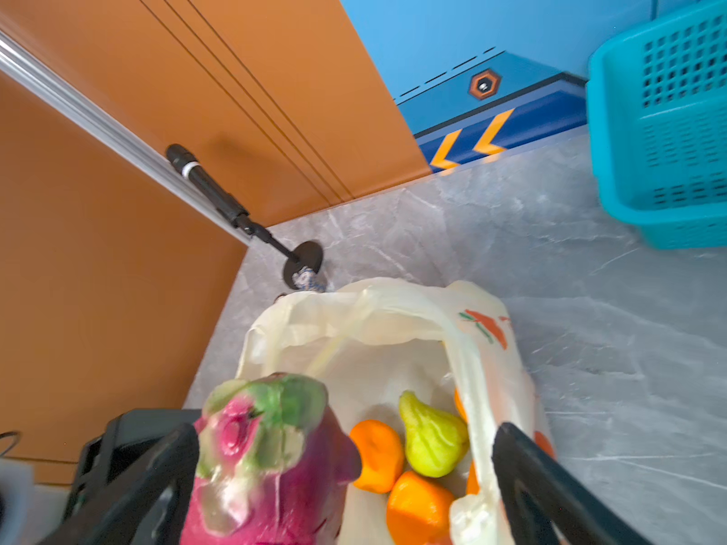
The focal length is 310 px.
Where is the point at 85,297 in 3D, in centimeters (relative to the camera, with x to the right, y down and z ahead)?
(-59.4, 5.0, 61.6)

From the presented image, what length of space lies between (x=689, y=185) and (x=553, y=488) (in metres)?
0.458

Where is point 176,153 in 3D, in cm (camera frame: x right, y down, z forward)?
(-35.8, -21.3, 55.6)

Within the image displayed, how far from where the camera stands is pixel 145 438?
0.166 m

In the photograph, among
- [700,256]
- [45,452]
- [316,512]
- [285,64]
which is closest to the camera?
[316,512]

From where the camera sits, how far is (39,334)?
55.6 cm

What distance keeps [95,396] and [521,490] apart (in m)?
0.831

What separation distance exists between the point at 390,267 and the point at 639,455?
368mm

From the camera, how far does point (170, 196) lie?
77.8 cm

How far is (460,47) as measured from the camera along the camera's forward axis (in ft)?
1.440

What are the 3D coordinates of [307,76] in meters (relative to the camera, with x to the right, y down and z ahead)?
(-0.098, -0.316, 0.513)

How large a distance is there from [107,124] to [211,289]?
0.438m

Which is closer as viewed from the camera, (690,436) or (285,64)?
(690,436)

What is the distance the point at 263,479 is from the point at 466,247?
440mm

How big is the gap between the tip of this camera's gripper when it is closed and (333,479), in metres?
0.058

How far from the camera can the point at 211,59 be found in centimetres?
51.1

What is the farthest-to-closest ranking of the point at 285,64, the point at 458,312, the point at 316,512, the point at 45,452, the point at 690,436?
the point at 45,452
the point at 285,64
the point at 690,436
the point at 458,312
the point at 316,512

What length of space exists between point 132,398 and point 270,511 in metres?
0.759

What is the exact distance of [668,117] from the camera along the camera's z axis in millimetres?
411

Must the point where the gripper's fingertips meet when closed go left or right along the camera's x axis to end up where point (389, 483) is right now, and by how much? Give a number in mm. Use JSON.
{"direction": "right", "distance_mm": 36}

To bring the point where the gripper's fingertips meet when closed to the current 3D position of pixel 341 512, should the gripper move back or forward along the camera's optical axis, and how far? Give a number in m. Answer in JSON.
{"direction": "forward", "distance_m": 0.054}

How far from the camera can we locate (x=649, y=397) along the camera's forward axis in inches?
12.18

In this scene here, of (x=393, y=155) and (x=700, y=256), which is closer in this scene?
(x=700, y=256)

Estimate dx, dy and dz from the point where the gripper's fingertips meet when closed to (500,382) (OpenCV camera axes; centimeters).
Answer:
(9.8, 2.0, 11.6)

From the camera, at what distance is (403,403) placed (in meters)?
0.359

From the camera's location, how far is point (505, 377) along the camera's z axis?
217 millimetres

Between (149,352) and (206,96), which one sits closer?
(206,96)
